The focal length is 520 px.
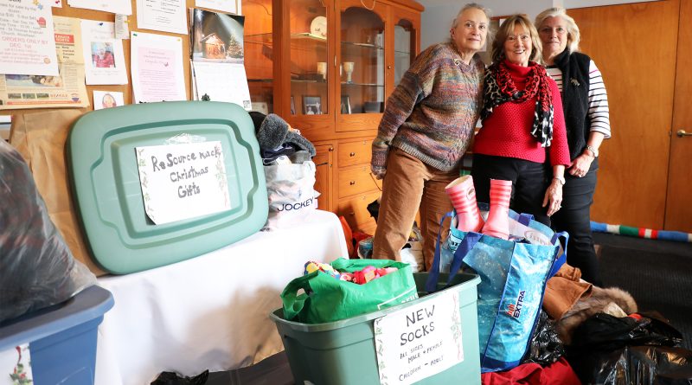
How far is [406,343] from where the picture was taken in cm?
98

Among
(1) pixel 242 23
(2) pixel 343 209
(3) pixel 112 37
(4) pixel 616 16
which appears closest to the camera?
(3) pixel 112 37

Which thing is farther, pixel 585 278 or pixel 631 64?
pixel 631 64

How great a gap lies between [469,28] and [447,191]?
2.66 ft

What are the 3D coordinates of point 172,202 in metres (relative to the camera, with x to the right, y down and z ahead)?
(-0.31, 0.02, 0.94)

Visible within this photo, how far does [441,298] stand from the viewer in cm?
104

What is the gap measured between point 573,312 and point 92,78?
1572mm

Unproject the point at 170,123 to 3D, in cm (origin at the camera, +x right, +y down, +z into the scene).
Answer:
(-32, -13, 96)

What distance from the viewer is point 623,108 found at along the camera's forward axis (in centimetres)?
395

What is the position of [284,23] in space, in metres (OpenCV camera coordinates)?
(-0.32, -0.87, 2.69)

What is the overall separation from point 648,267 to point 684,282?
27cm

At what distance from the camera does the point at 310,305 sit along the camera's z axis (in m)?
0.97

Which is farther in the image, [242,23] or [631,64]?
[631,64]

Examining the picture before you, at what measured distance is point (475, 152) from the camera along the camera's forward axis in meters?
1.99

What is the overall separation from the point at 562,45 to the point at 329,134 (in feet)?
4.69

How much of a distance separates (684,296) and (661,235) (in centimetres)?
131

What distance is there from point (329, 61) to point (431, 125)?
1.31 meters

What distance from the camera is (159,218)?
0.91m

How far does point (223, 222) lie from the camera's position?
1.02 m

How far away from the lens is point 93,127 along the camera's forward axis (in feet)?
2.78

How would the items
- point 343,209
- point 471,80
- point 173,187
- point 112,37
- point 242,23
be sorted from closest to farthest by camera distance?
point 173,187, point 112,37, point 242,23, point 471,80, point 343,209

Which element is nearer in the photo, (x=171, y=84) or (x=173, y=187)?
(x=173, y=187)

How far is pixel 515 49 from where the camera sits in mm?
1893
